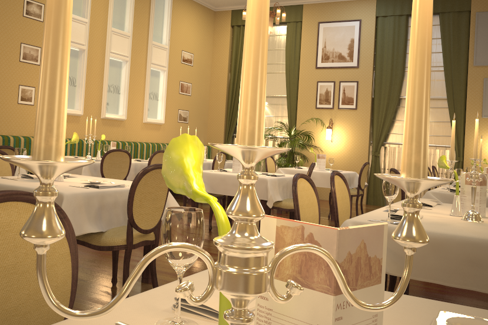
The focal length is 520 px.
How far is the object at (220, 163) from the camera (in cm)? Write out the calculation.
Opposite edges: (219, 152), (219, 170)
Real size ≈ 23.0 cm
Size in pixels = 170 - 152 = 18 px
Distance = focal length · real size / size in pixels = 520 · 23.0 / 18 = 664.4 cm
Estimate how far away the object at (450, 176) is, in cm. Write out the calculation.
Opposite edges: (447, 169), (449, 189)
Real size ≈ 20.3 cm
Size in pixels = √((449 - 447)² + (189 - 169)²) = 20 px
Distance = focal length · real size / size in pixels = 520 · 20.3 / 20 = 527.8 cm
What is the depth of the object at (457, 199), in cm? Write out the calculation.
Opposite edges: (445, 156), (451, 215)
Real size ≈ 37.8 cm
Size in pixels = √((451 - 445)² + (215 - 156)²) = 59 px
Distance = focal length · real size / size in pixels = 520 · 37.8 / 59 = 333.2 cm
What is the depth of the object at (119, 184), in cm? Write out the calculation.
Opposite edges: (110, 184), (126, 184)
Real size ≈ 12.3 cm
Size in pixels = 126 - 110 = 16 px
Distance = focal length · real size / size in pixels = 520 · 12.3 / 16 = 399.8 cm
